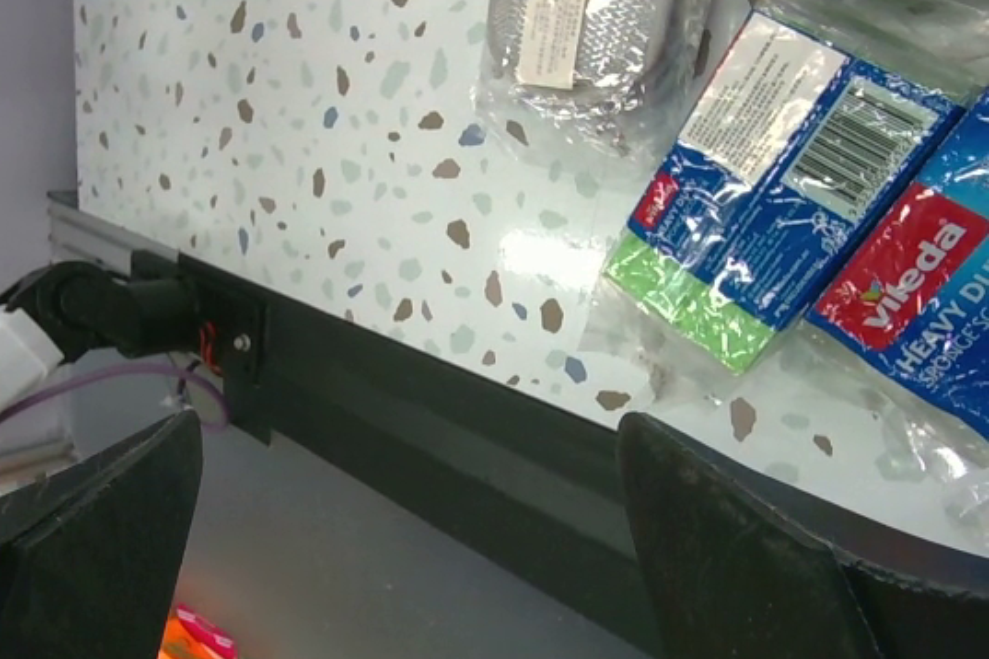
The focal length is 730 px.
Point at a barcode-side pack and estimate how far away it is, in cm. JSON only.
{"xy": [802, 140], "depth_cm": 24.7}
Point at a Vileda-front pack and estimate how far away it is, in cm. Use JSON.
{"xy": [905, 306], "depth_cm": 23.4}
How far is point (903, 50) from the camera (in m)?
0.230
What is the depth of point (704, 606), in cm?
10.5
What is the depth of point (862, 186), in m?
0.239
